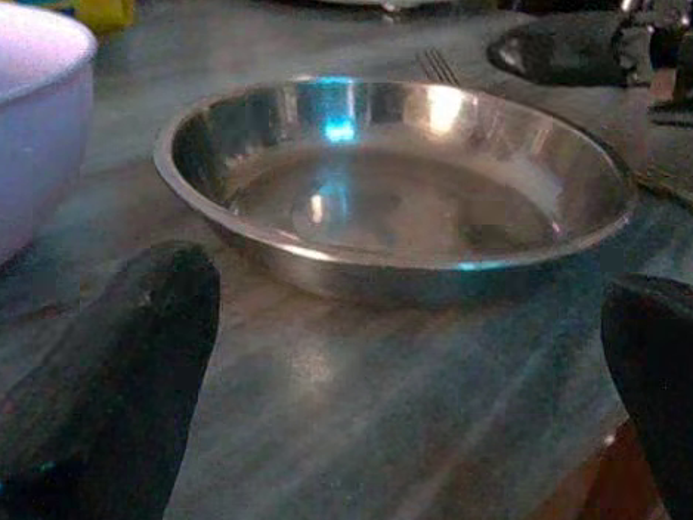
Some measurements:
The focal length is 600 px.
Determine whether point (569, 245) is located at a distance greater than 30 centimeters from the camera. Nope
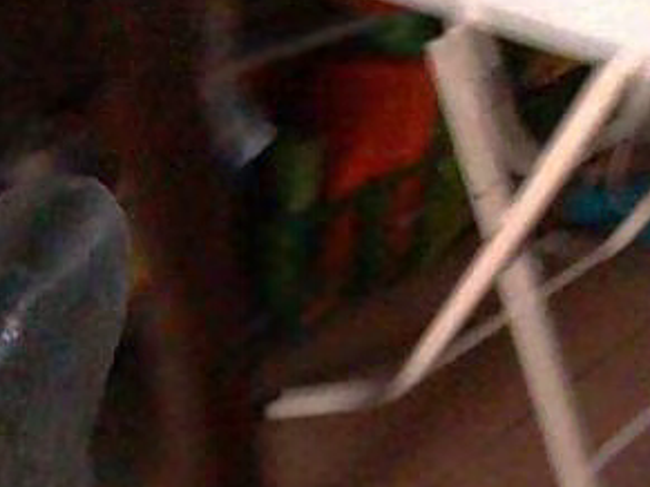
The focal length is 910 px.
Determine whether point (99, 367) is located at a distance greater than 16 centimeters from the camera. Nope
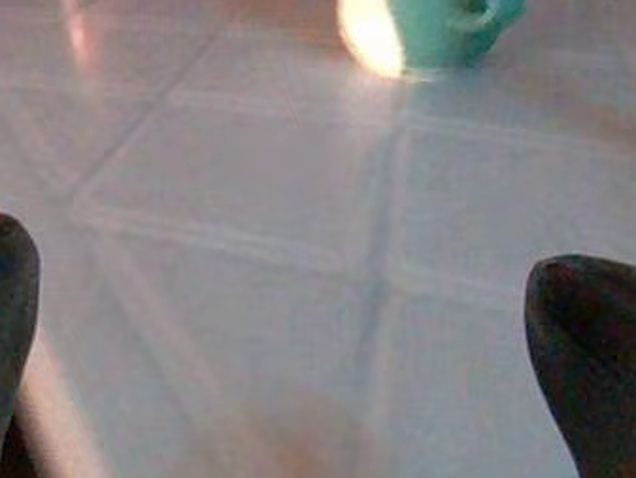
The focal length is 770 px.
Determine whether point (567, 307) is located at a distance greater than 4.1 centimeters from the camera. Yep
